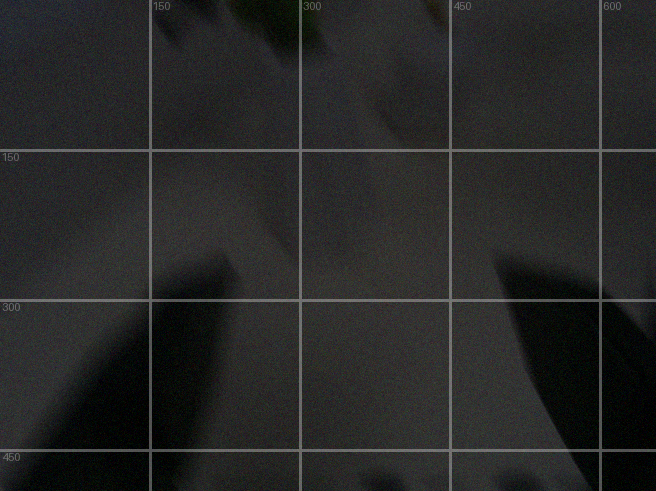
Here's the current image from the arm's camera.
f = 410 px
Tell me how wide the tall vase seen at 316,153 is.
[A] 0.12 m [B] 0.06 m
B
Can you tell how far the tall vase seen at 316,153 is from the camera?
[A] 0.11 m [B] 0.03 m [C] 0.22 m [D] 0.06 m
C
